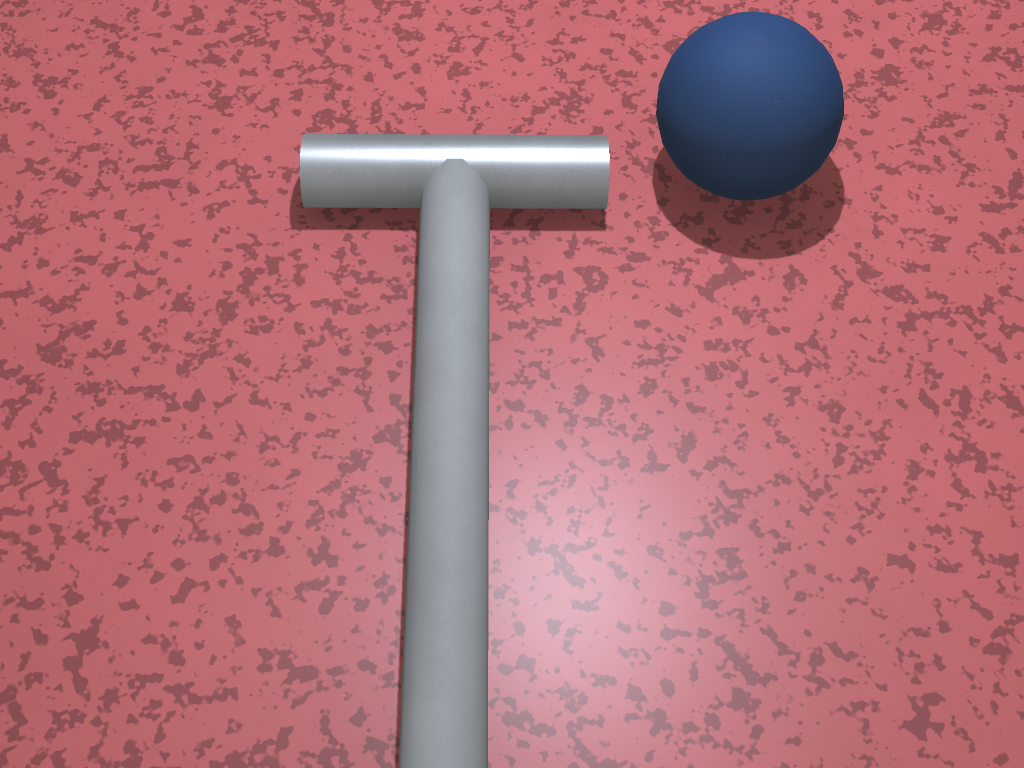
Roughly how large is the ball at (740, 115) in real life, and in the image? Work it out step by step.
Physical size ~ 6.5 cm
Opposite edges: (683, 173), (817, 39)
Size in the image = sqrt((817 - 683)**2 + (173 - 39)**2) = 190 px
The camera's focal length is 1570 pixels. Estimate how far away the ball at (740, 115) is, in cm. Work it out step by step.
Distance from the camera = focal length * physical size / size in the image = 1570 * 6.5 / 190 = 53.7 cm
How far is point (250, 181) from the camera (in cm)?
58.6
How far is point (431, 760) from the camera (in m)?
0.429
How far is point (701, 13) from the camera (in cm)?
64.3
